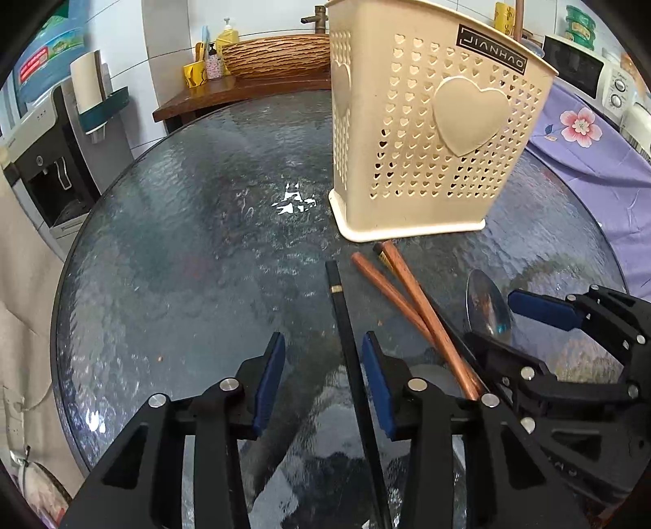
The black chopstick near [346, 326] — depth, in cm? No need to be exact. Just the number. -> 14
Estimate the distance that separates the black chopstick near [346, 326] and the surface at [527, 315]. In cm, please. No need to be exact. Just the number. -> 12
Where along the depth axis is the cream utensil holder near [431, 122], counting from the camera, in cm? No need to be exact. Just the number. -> 10
